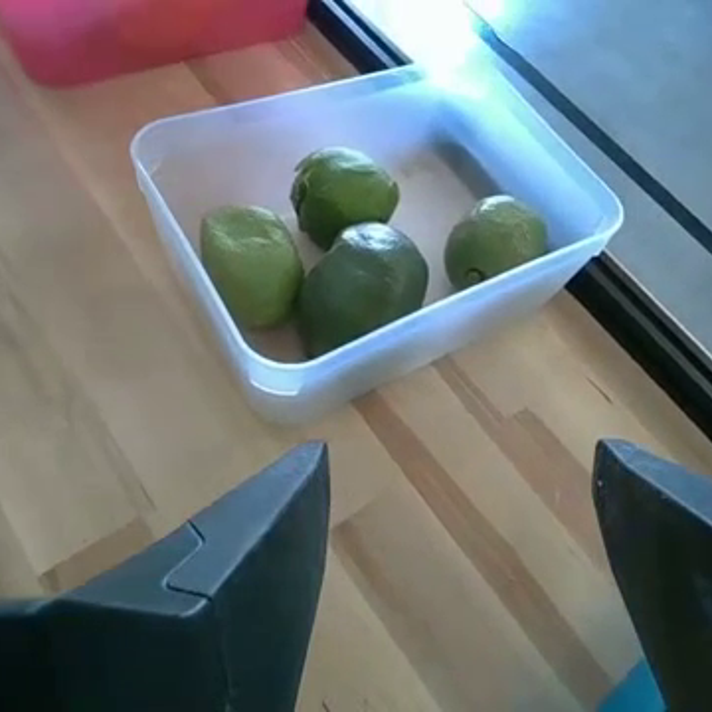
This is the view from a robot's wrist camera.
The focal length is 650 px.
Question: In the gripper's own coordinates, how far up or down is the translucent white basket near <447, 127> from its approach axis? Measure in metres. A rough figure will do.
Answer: Up: 0.05 m

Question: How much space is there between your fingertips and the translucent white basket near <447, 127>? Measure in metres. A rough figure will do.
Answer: 0.28 m

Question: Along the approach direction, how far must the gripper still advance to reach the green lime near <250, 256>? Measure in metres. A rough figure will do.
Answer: 0.17 m

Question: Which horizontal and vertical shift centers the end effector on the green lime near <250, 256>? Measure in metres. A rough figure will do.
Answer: Left: 0.08 m / up: 0.00 m

